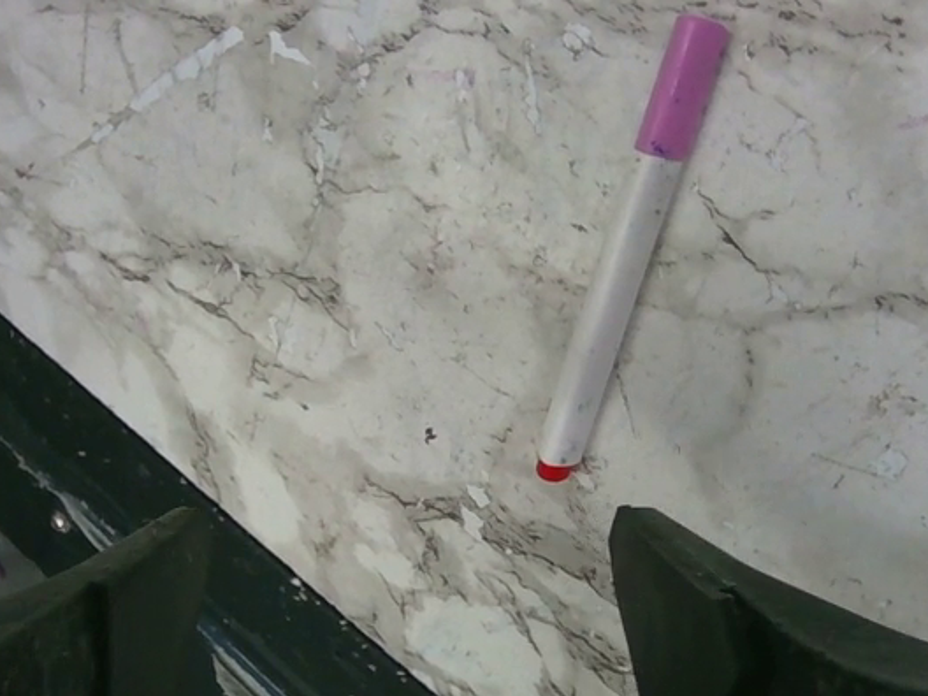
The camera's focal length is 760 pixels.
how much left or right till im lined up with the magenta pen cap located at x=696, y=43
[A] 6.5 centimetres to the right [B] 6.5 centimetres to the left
A
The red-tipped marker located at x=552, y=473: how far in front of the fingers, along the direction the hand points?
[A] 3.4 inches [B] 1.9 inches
B
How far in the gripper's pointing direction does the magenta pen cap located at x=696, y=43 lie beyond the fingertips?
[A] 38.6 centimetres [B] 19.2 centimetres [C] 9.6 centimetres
C
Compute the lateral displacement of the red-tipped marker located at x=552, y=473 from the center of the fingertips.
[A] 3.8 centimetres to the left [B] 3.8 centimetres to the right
B
